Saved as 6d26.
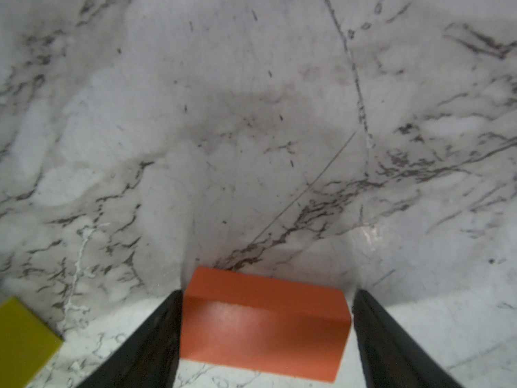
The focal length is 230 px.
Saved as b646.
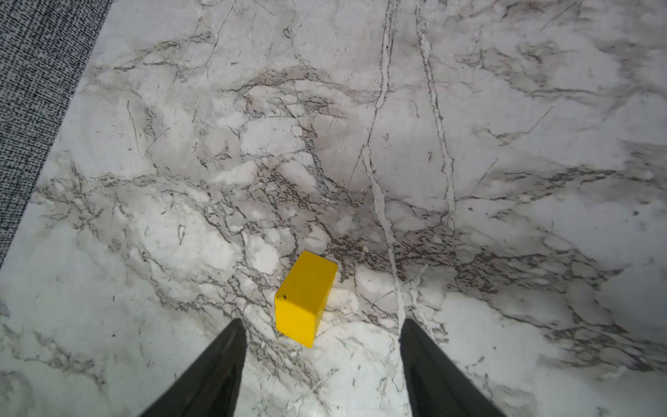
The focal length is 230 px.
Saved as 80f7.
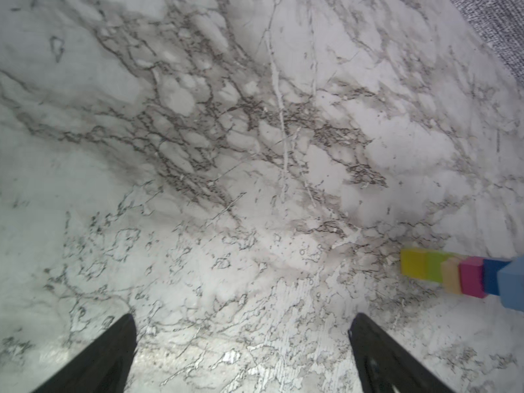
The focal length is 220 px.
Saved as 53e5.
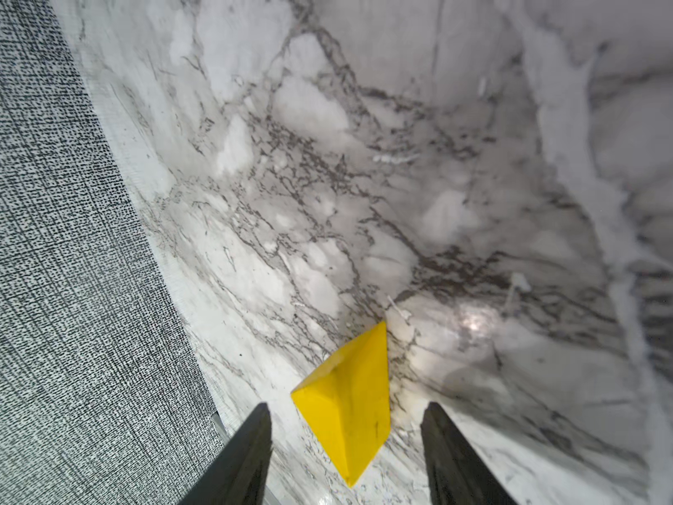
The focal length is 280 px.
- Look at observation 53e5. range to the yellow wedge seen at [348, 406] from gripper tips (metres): 0.005
